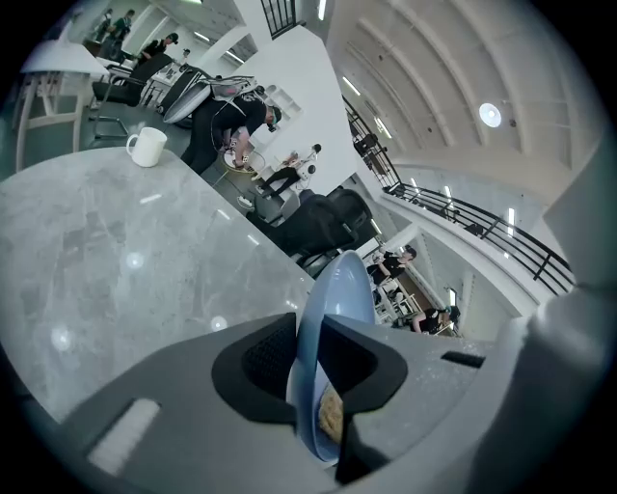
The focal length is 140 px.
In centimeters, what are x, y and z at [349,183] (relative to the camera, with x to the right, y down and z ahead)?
(148.6, -207.5, 476.1)

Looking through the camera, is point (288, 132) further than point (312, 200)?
Yes

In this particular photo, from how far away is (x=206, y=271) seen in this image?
292 mm

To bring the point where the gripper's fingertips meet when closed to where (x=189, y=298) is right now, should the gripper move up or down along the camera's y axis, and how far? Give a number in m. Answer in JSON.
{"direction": "down", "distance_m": 0.054}

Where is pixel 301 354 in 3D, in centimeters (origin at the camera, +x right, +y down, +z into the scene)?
(-0.4, 8.3, 9.2)

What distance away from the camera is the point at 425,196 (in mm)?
3424

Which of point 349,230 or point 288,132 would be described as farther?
point 288,132

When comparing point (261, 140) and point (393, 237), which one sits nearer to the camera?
point (261, 140)

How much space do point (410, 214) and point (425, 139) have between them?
3.401 metres

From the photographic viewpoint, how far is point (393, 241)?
3.179 metres

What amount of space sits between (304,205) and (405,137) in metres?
6.745

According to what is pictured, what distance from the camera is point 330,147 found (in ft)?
9.430

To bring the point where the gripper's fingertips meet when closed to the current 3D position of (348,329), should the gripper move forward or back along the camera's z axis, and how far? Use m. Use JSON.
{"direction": "back", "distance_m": 0.034}

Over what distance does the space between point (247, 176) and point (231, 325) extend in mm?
3225

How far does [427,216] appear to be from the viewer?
9.167 feet

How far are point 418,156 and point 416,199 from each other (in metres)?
2.267

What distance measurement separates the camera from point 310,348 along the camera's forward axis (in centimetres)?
8.9

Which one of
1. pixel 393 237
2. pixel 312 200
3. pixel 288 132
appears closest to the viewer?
pixel 312 200

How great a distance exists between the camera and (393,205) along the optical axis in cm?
399.2

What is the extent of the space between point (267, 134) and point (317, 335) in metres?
3.554

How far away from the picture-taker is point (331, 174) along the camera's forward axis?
3.204 metres

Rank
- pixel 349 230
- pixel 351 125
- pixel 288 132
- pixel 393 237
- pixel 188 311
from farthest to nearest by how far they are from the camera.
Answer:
pixel 351 125, pixel 393 237, pixel 288 132, pixel 349 230, pixel 188 311

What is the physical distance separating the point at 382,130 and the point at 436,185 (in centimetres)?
291.5

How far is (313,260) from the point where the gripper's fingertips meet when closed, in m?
2.316

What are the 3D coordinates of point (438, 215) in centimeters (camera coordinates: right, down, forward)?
(298.4, -62.3, 260.9)

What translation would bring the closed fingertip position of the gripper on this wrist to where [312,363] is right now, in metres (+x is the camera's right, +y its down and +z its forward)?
(-0.004, 0.032, -0.025)

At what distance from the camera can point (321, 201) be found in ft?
2.312
